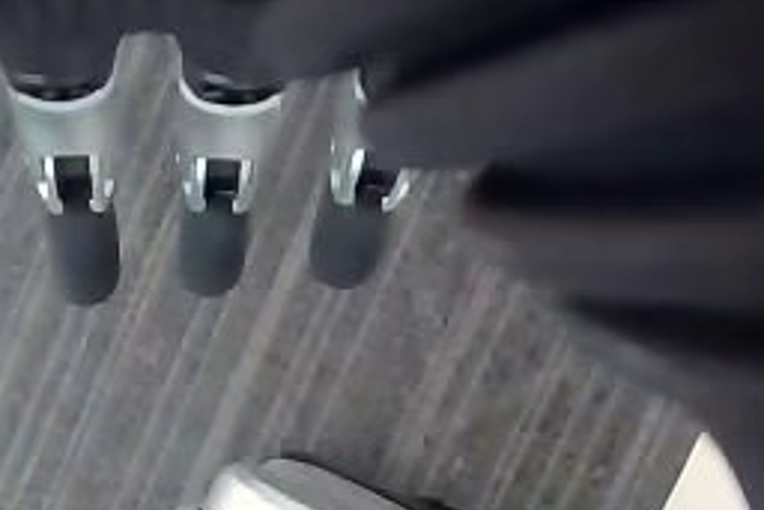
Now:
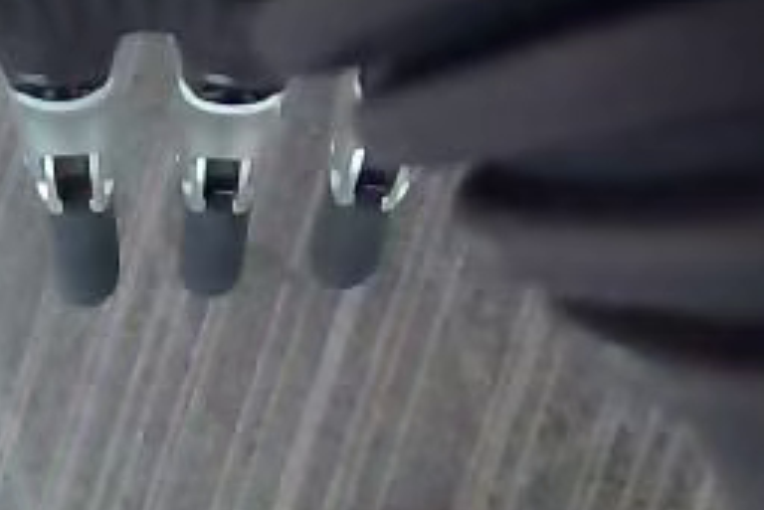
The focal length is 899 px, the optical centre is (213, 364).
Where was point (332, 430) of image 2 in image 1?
[278, 357]
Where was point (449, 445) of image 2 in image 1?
[392, 383]
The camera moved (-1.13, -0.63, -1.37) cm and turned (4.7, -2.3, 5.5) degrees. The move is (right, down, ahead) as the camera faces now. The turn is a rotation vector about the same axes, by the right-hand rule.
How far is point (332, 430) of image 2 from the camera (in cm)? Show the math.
Same point in image 1: (278, 357)
Lens distortion: small
With the camera's turn undone = (278, 357) rotated by (-4.7, 2.3, -5.5) degrees = (317, 423)
Parallax in x = 317 - 332 = -15 px
Pixels from centre = 317 - 213 = 104 px
Depth = (focal length * move right - pixels from centre * move ahead) / parallax = (899 * (-1.13) - 104 * (-1.37)) / (-15) = (-1015.87 - (-142.48)) / (-15) = -873.39 / (-15) = 58.2 cm
